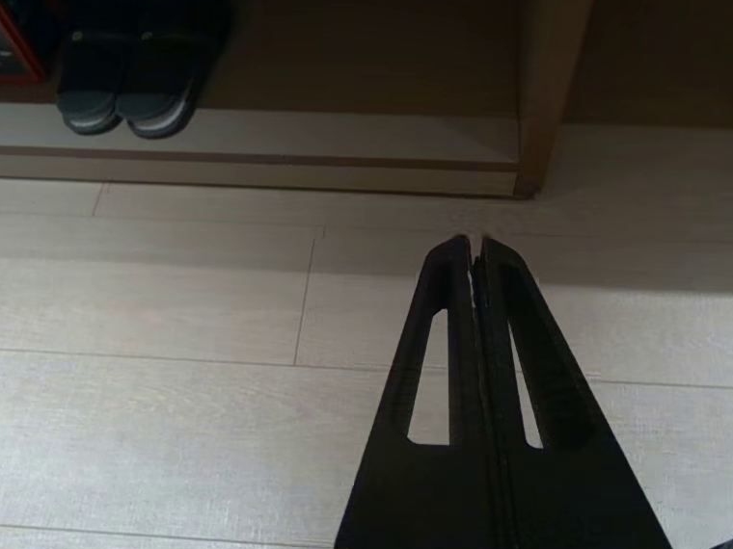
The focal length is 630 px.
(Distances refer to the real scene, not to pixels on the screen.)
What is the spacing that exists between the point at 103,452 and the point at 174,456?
0.08m

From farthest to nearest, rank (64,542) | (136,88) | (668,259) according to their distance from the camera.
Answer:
(136,88), (668,259), (64,542)

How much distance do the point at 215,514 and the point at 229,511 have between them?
0.01 metres

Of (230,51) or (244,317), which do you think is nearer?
(244,317)

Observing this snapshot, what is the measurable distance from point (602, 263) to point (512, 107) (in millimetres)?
234

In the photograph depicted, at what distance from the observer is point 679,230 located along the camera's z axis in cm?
78.6

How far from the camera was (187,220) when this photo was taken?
0.86 m

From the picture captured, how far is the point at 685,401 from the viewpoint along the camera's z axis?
685 millimetres

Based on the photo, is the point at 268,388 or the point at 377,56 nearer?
the point at 268,388

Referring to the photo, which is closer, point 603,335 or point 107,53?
point 603,335

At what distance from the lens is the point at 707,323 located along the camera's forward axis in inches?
28.59

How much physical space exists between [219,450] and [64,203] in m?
0.42

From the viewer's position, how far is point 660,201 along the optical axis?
2.654 ft

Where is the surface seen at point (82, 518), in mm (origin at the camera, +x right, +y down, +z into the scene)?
(-303, 263, 692)

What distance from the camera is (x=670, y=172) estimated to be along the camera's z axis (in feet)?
2.72

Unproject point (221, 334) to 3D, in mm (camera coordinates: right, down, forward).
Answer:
(-174, 73, 780)

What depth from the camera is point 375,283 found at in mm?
794

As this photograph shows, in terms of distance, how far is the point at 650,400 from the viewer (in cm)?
69.0

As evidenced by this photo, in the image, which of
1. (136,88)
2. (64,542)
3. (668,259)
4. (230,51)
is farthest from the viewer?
(230,51)

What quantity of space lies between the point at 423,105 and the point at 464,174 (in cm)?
11.0

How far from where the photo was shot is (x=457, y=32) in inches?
34.75

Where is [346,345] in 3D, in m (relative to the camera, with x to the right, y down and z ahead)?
(-0.022, 0.084, 0.758)

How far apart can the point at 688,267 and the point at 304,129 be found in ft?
1.71
